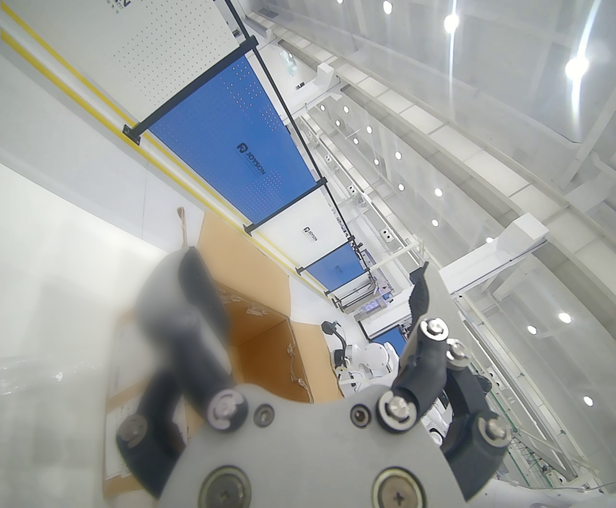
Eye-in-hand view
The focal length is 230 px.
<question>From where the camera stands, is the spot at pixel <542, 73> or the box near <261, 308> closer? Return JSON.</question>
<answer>{"value": "box near <261, 308>"}</answer>
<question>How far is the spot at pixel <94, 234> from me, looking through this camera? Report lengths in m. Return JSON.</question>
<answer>{"value_m": 0.40}</answer>
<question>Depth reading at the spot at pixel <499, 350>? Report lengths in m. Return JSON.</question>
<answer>{"value_m": 5.67}</answer>
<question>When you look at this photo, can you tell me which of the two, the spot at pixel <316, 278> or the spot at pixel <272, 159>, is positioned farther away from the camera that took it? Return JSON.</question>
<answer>{"value": "spot at pixel <316, 278>"}</answer>
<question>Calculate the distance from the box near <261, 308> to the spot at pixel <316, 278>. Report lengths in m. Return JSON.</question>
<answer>{"value_m": 3.68}</answer>
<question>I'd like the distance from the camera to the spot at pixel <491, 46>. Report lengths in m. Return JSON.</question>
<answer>{"value_m": 3.57}</answer>
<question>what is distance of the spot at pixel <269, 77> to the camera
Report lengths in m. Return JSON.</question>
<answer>{"value_m": 1.75}</answer>
